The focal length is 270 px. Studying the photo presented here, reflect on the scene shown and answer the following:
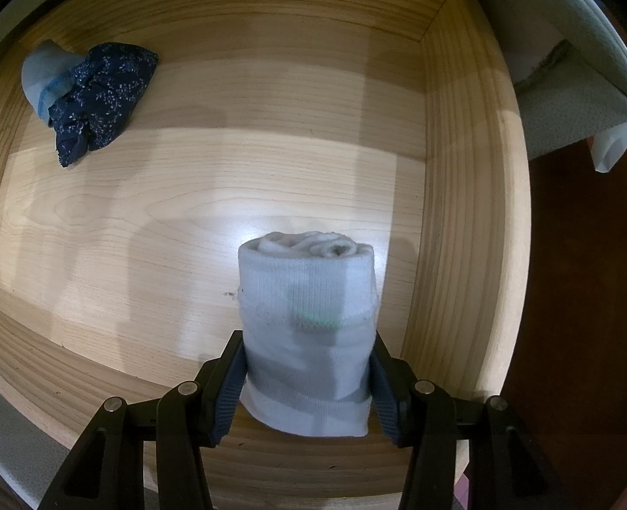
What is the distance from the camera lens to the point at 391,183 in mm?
158

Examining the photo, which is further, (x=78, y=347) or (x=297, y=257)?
(x=78, y=347)

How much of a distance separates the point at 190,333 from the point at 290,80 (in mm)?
175

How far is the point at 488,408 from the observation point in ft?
0.208

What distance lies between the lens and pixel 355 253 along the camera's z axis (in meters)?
0.093

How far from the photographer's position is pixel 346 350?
0.306 ft

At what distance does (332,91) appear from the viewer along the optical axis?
0.152m

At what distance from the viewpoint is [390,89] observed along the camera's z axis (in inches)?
6.15

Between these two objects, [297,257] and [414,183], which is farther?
[414,183]

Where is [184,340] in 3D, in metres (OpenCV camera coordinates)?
(-0.081, 0.053, 0.149)

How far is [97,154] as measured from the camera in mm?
141

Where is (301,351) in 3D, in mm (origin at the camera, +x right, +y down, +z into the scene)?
(-4, 35, 94)

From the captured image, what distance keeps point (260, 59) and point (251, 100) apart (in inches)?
1.43

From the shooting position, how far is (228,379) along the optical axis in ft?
0.270

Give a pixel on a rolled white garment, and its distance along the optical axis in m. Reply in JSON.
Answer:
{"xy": [308, 325], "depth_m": 0.092}

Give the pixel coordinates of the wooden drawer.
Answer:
(456, 235)

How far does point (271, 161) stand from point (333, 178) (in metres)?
0.038

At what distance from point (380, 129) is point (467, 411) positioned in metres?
0.159

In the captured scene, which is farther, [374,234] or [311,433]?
[374,234]
